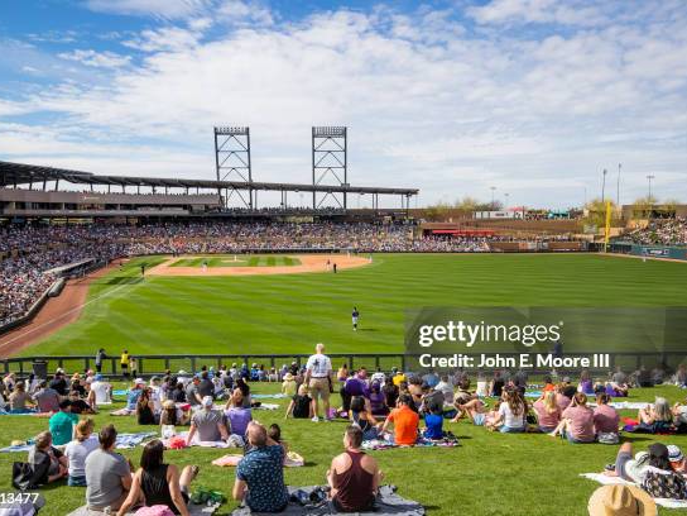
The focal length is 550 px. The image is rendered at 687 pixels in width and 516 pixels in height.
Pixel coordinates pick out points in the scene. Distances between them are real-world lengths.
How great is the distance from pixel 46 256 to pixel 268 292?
3766cm

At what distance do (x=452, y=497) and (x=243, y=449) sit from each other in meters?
3.90

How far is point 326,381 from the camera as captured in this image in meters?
12.4

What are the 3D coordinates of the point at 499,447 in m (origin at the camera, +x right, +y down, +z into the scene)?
(2.82, 3.42, 9.94)

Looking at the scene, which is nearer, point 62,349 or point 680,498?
point 680,498

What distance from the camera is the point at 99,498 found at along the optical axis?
639 centimetres

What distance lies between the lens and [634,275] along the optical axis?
180ft

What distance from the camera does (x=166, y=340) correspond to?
2782 centimetres

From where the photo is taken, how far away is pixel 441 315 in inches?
862

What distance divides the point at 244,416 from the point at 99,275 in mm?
54183

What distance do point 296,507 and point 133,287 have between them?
44.4 metres

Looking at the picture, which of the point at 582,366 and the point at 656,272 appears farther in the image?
the point at 656,272

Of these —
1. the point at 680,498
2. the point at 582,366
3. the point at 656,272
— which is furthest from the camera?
the point at 656,272

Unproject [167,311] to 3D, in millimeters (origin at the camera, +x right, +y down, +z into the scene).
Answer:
(-11650, 3557, 36002)

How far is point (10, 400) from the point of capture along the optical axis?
1368 cm

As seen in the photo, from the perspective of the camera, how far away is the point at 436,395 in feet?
35.8

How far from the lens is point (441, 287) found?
149ft

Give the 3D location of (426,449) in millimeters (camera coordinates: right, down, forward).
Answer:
(1475, 3416, 9790)

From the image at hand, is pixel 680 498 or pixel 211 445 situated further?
pixel 211 445

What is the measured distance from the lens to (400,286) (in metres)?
47.1

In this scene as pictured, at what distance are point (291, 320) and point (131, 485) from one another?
26218 millimetres

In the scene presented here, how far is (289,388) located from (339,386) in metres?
2.43

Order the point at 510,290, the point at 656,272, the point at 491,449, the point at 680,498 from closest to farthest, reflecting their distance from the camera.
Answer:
the point at 680,498 < the point at 491,449 < the point at 510,290 < the point at 656,272
